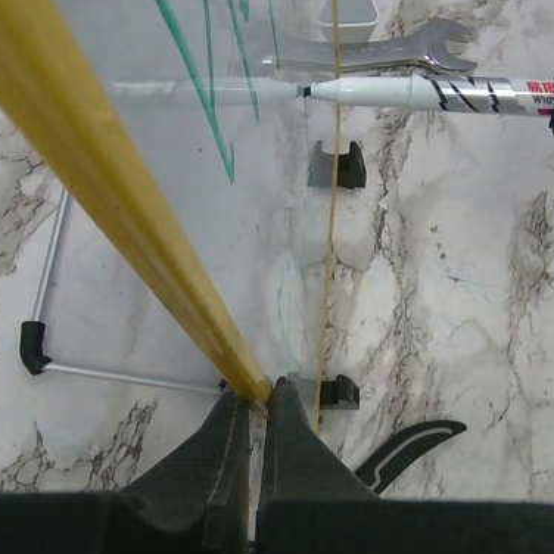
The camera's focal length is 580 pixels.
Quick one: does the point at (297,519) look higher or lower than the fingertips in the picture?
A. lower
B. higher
A
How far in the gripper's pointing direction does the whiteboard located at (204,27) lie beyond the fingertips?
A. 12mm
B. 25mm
B
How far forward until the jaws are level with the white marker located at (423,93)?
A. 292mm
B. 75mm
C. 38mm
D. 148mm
B
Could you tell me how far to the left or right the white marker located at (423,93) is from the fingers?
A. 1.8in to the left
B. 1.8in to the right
B
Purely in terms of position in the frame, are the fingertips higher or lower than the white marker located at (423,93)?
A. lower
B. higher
A
